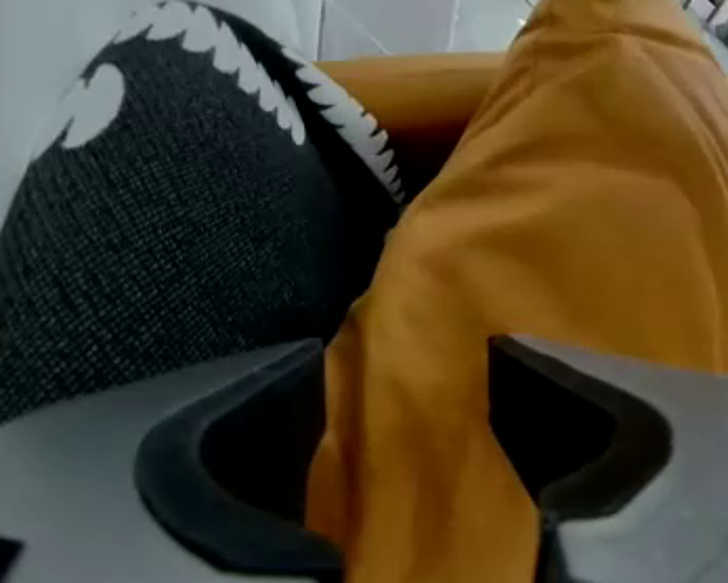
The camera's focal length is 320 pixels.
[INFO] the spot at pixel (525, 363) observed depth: 0.075m
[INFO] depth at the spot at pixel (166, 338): 0.124m
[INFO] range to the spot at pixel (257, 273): 0.165m
